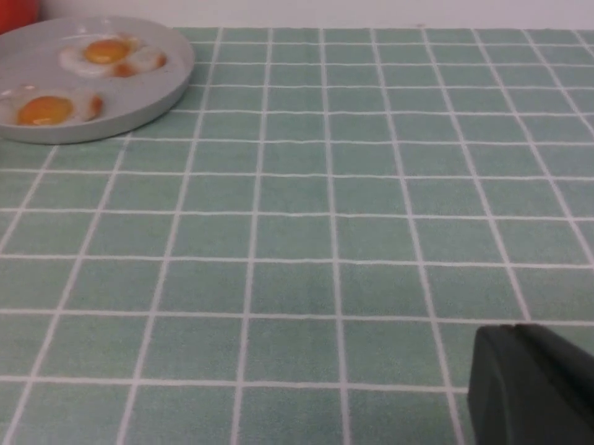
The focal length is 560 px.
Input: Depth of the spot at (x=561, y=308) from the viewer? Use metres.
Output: ~0.294 metres
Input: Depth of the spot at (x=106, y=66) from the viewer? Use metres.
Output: ~0.473 metres
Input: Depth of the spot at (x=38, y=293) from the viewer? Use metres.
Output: ~0.298 metres
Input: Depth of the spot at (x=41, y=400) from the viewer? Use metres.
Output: ~0.251 metres
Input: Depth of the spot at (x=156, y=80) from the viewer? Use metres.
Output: ~0.463 metres
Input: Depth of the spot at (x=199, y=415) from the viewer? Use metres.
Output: ~0.247 metres
